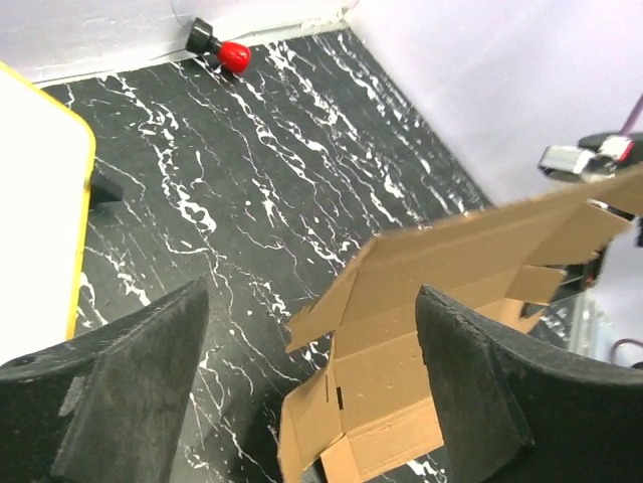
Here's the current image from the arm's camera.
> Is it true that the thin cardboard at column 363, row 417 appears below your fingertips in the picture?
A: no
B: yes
B
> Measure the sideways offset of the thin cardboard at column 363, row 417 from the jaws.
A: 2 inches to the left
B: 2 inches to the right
B
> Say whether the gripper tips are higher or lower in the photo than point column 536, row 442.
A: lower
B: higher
B
